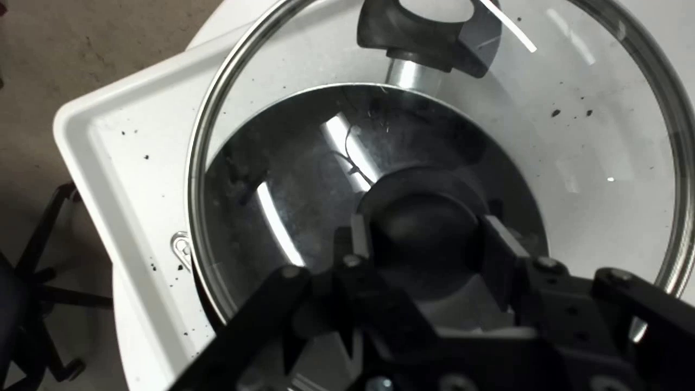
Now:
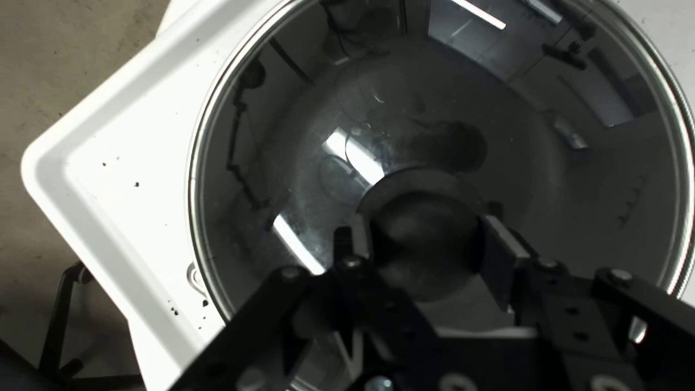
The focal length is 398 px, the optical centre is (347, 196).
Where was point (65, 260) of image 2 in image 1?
[62, 176]
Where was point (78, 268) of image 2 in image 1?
[71, 187]
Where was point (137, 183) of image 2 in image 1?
[147, 156]
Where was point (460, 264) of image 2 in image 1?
moved
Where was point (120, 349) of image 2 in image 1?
[94, 270]
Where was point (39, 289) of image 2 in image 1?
[31, 196]
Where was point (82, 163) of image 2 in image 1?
[105, 127]
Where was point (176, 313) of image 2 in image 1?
[154, 268]
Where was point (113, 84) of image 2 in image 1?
[147, 75]
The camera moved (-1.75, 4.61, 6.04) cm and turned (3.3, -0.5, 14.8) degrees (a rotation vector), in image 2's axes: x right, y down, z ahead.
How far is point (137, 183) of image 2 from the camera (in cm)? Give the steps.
Match in image 1: (147, 156)
Lens distortion: small
With the camera's turn undone = (147, 156) rotated by (-3.3, 0.5, -14.8) degrees = (151, 231)
Parallax in y = 231 − 183 = 48 px
Pixels from centre = 231 − 196 = 35 px
Depth = (focal length × move down − pixels from centre × move ahead) / parallax = (398 × 4.61 − 35 × 6.04) / 48 = (1834.78 − 211.4) / 48 = 1623.38 / 48 = 33.8 cm
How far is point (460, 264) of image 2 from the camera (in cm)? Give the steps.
Match in image 1: it moved, so can't triangulate
Depth ≈ 15.9 cm
